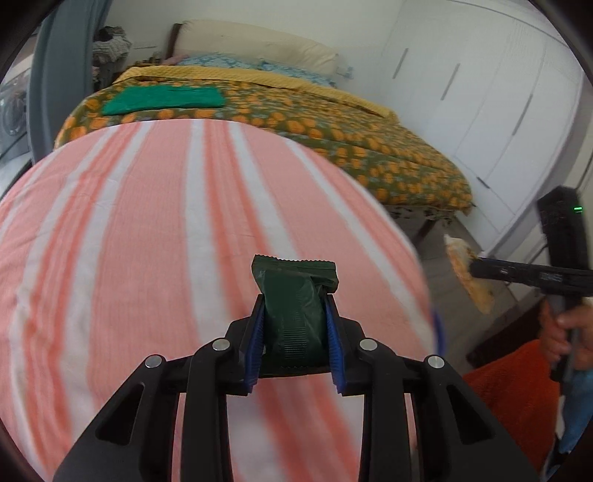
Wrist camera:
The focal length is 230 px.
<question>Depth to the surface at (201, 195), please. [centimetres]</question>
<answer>24.4 centimetres</answer>
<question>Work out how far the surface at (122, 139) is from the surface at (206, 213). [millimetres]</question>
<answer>276 millimetres</answer>
